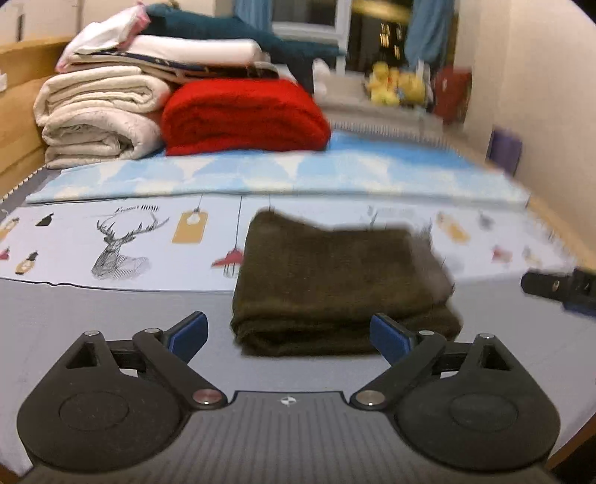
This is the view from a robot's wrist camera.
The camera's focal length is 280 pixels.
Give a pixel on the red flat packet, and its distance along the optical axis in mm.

can't see any red flat packet

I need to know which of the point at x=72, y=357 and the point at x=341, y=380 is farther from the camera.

the point at x=341, y=380

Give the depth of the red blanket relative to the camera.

785 mm

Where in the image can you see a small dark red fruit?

not in view

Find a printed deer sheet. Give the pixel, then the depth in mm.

x=123, y=242, 477 mm

